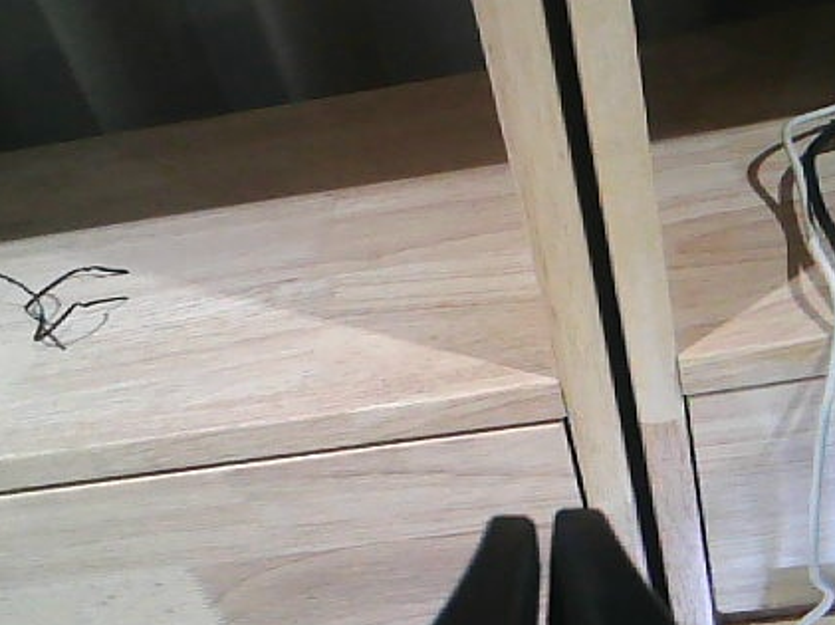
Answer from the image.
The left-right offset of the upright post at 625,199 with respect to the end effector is 0.028 m to the right.
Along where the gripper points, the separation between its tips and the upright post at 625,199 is 0.200 m.
